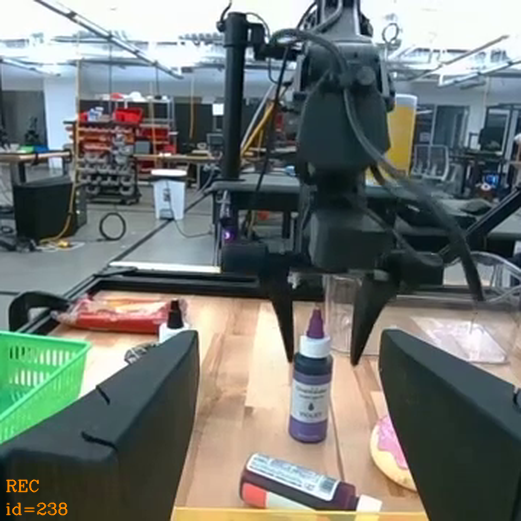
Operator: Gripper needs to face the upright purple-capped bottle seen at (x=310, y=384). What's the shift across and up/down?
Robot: right by 4.0 cm; down by 17.6 cm
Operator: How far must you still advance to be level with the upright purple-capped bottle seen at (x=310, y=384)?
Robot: 24.4 cm
